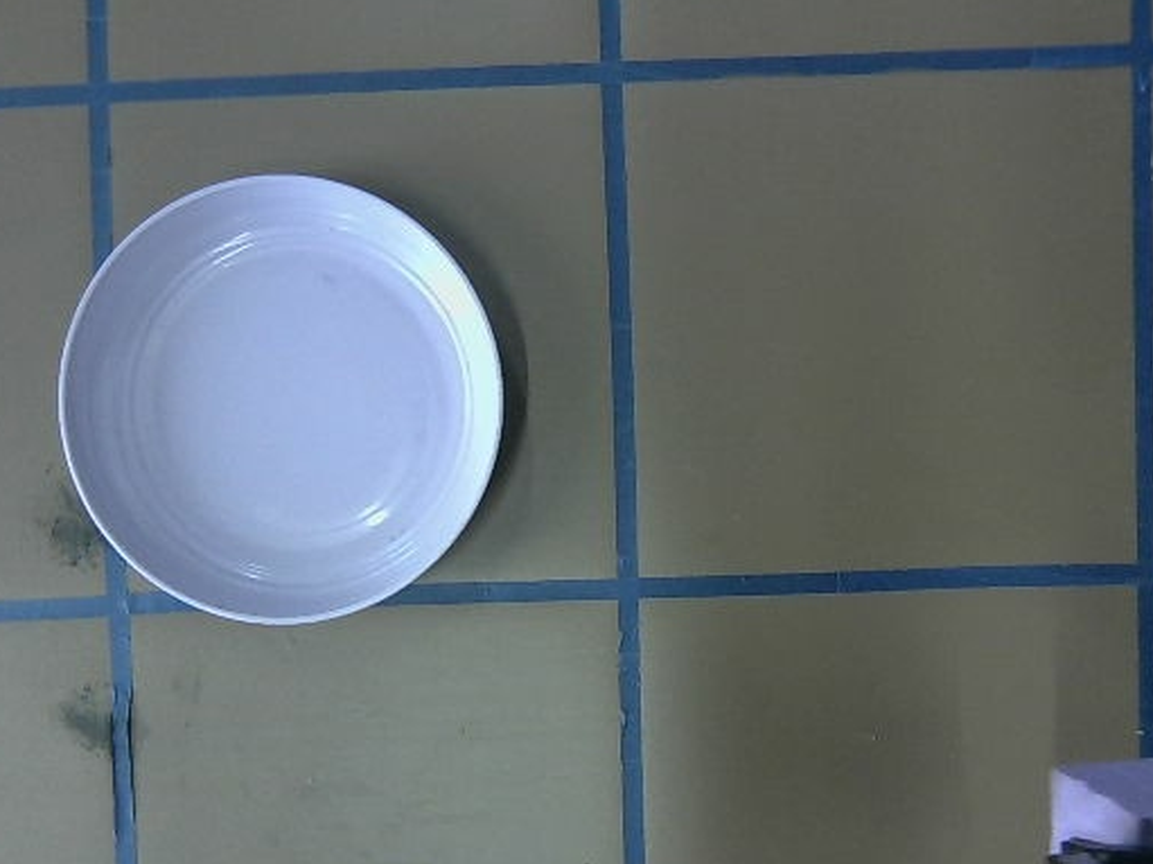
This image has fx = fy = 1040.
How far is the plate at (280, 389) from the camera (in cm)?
46.1
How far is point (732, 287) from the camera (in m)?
0.481
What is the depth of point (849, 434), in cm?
48.2
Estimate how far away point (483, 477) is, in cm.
46.0
